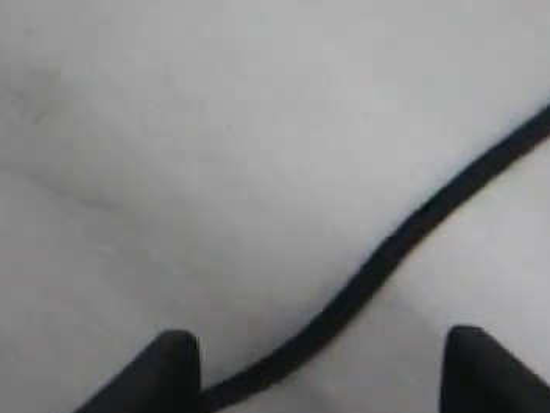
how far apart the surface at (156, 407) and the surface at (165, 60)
135 mm
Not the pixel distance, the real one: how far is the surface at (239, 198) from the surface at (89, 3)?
70 mm
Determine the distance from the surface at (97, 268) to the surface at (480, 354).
126 mm
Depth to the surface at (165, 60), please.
211 mm
